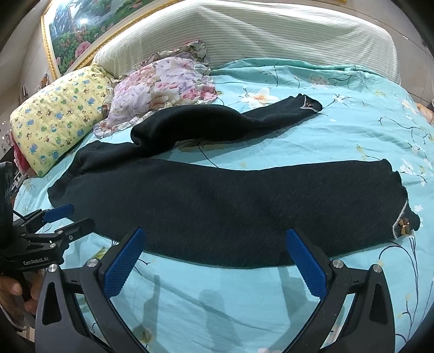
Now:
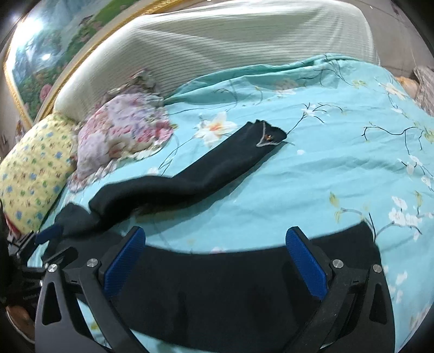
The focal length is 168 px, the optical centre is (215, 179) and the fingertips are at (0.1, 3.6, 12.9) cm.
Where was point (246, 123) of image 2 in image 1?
[289, 96]
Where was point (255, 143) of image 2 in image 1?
[298, 107]
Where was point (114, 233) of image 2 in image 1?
[153, 159]
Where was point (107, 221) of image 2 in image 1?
[150, 146]
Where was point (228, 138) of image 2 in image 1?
[274, 103]
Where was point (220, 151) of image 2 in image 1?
[269, 109]
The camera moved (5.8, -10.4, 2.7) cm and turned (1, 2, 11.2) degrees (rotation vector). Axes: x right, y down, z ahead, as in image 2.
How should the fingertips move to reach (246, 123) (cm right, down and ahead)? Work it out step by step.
Match in image 1: (289, 96)
Lens distortion: too large to triangulate
Depth ≈ 31.1 cm
Right of the camera ≈ 6.2 cm
Down from the camera ≈ -10.9 cm
From the fingertips = (right, down, depth) − fingertips = (6.2, -10.9, 31.1) − (0.1, 3.6, 12.9) = (6.1, -14.5, 18.2) cm
If I closed now, would that point be between the fingertips? no
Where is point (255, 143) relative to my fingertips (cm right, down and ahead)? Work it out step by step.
Match in image 1: (298, 107)
Lens distortion: too large to triangulate
Depth ≈ 25.1 cm
Right of the camera ≈ 6.2 cm
Down from the camera ≈ -5.5 cm
From the fingertips = (right, down, depth) − fingertips = (6.2, -5.5, 25.1) − (0.1, 3.6, 12.9) = (6.1, -9.1, 12.2) cm
If I closed now, would that point be between the fingertips? no
